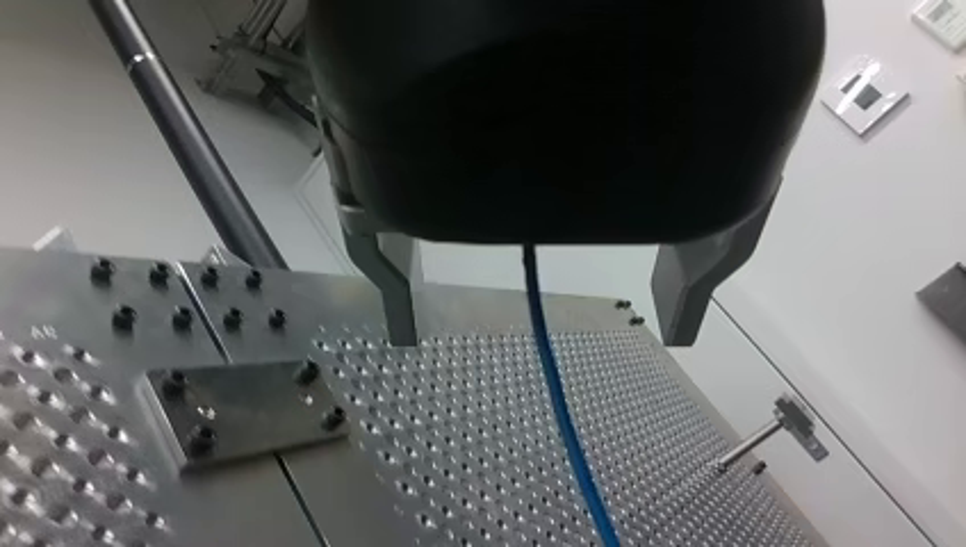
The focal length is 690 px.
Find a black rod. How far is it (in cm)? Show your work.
Position in the image: (233, 217)
Edge pixels: (170, 146), (201, 127)
Size in the image = sqrt((201 - 170)**2 + (146 - 127)**2) = 36 px
Physical size ~ 2.7 cm
Distance from the camera = focal length * physical size / size in the image = 690 * 2.7 / 36 = 51.8 cm
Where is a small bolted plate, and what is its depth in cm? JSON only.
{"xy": [235, 413], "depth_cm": 32.0}
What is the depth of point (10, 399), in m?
0.254
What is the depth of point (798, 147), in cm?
150.9
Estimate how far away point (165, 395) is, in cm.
29.9
